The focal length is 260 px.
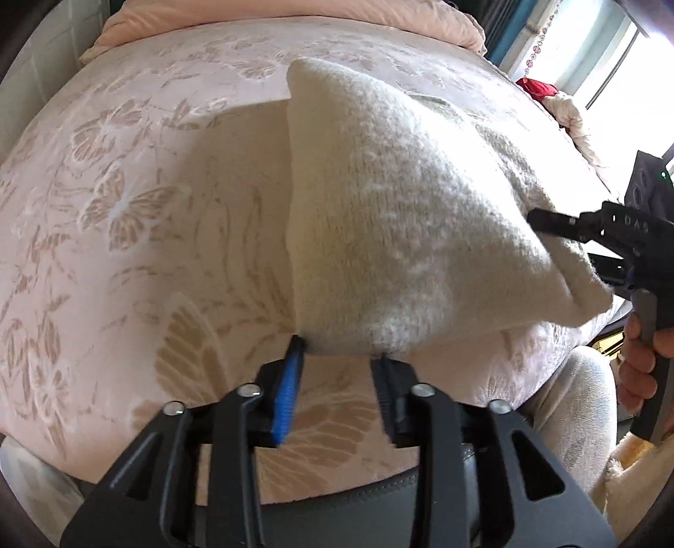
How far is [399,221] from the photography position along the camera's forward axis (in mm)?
102

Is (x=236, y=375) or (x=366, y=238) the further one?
(x=236, y=375)

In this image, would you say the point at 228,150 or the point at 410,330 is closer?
the point at 410,330

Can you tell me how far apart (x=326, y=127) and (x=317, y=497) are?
20.0cm

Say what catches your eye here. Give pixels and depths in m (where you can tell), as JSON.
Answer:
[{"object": "pink butterfly-patterned bedspread", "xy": [126, 202], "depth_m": 0.142}, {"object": "red cloth", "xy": [538, 86]}, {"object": "peach duvet", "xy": [291, 6]}, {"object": "cream knitted garment", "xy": [396, 202], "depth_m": 0.104}]

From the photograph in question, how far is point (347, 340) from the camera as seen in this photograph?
4.07 inches

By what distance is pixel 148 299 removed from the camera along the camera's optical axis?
125 mm

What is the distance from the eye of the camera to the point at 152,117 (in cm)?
18.5

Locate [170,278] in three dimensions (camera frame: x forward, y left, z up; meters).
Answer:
(0.133, 0.100, -0.002)

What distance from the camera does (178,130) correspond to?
181 millimetres

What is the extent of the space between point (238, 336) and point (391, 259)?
0.090 m

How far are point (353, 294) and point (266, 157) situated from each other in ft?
0.464

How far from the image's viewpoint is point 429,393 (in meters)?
0.072

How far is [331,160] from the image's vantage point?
0.115m

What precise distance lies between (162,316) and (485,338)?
21.2cm

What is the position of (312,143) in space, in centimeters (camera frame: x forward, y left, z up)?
(12.6, 1.3, 7.0)

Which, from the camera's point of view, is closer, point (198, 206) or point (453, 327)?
point (453, 327)

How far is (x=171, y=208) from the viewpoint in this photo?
0.488ft
